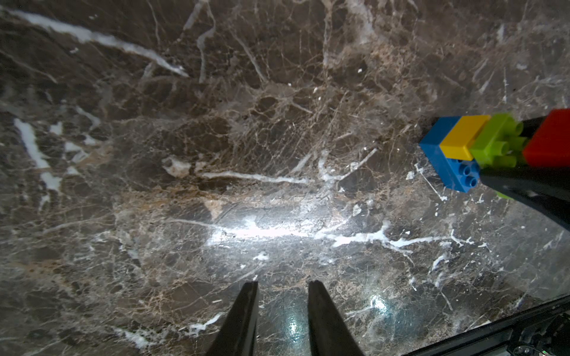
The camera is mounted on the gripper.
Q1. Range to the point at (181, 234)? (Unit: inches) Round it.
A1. 6 inches

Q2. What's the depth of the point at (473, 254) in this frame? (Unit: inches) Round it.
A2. 10 inches

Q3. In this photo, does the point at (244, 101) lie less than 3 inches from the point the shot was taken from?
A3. no

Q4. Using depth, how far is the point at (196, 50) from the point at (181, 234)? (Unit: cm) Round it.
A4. 12 centimetres

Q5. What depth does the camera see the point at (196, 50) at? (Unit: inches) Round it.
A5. 5 inches

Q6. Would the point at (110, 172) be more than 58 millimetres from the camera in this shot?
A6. yes

